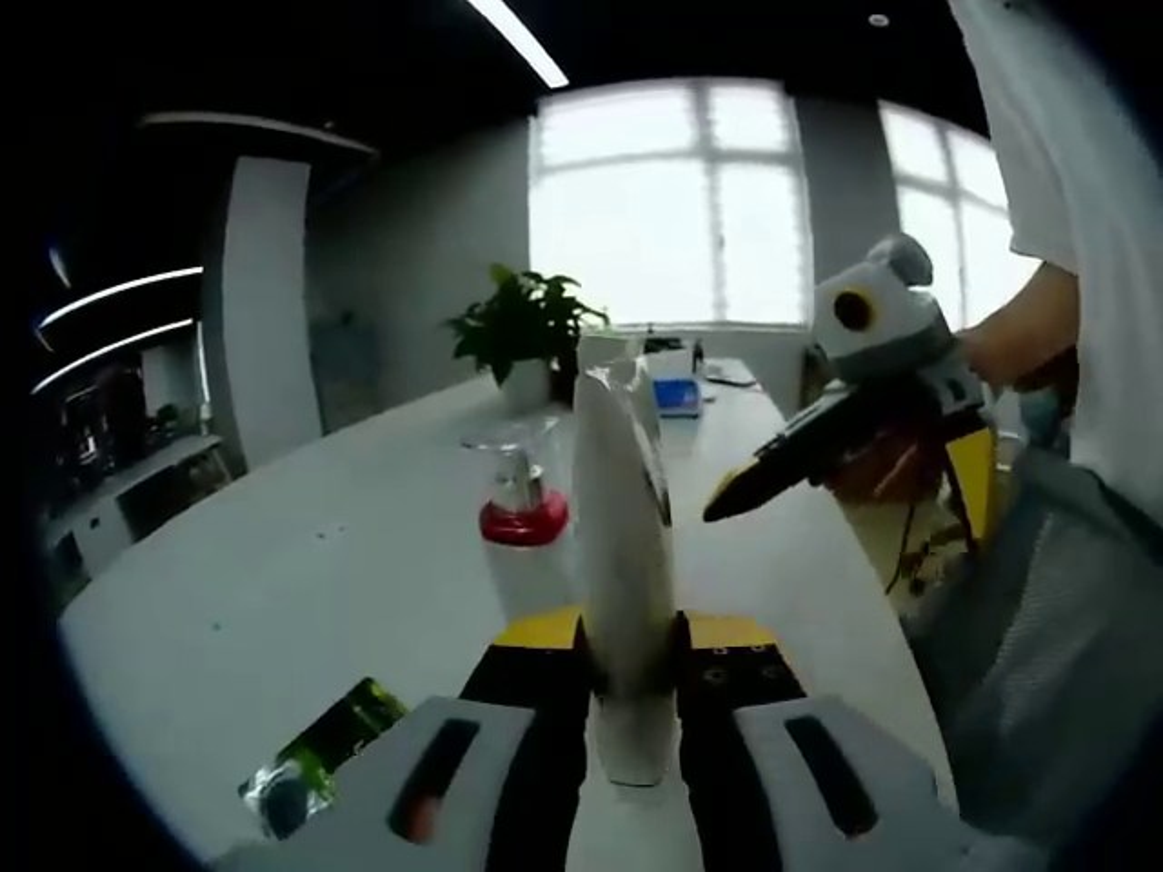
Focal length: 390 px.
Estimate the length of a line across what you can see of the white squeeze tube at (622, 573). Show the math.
Actual size: about 2.5 cm
Edges: (578, 576), (671, 570)
Size in pixels = sqrt((671 - 578)^2 + (576 - 570)^2) = 93 px
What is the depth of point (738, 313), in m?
2.051
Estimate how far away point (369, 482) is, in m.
0.540
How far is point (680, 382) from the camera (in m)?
0.777
